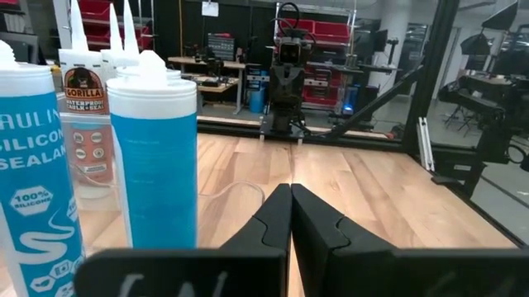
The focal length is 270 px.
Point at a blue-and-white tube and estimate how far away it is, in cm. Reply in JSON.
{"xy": [153, 106], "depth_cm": 14.1}
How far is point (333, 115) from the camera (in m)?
4.844
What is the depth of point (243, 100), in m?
5.042
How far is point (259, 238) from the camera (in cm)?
6.2
